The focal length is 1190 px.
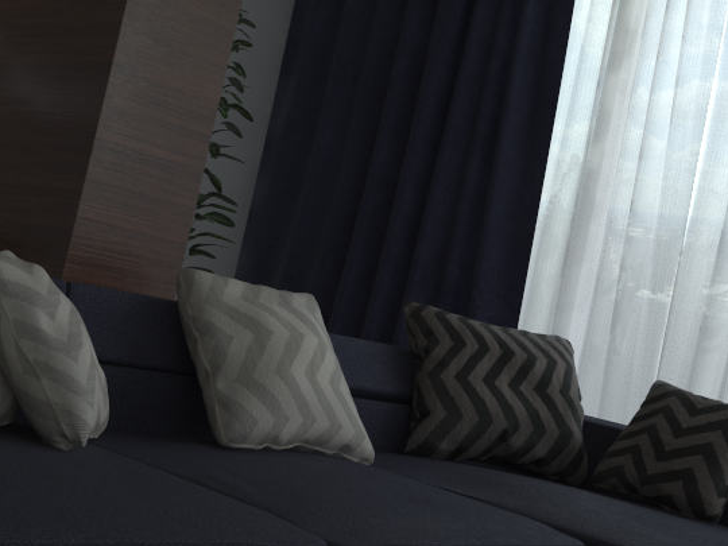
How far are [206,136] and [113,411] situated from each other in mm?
1575

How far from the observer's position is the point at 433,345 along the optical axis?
11.5 feet

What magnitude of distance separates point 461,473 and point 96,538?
160cm

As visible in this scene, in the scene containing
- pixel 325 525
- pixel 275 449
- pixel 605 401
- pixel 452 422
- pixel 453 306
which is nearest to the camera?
pixel 325 525

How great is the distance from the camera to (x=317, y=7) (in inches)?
218

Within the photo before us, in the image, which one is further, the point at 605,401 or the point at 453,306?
the point at 453,306

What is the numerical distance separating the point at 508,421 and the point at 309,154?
7.85ft

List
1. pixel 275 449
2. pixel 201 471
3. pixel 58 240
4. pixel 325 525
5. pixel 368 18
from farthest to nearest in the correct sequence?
pixel 368 18, pixel 58 240, pixel 275 449, pixel 201 471, pixel 325 525

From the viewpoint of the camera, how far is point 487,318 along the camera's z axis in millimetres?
4648

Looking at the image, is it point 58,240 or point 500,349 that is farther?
point 58,240

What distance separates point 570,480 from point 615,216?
1.27m

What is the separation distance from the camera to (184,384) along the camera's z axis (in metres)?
2.84

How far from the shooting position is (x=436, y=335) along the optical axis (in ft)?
11.5

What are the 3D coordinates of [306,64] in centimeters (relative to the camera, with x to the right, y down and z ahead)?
(-27, -97, 552)

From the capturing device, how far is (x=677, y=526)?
111 inches

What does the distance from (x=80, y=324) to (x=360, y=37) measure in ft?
10.9

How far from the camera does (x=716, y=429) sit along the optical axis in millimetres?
3250

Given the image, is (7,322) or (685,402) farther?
(685,402)

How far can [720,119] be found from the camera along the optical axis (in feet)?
13.8

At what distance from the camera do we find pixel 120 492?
6.21 ft

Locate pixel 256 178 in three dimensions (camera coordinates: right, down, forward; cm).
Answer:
(-51, -45, 565)

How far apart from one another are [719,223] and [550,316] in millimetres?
751

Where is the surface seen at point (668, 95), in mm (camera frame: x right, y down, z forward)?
(1129, -661, 4379)
